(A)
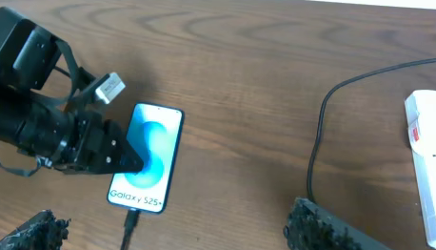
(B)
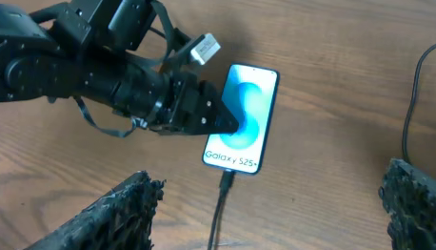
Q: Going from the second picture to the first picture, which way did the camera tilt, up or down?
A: Up
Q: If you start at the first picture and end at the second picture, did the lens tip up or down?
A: Down
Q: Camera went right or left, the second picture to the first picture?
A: Right
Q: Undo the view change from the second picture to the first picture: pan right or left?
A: Left
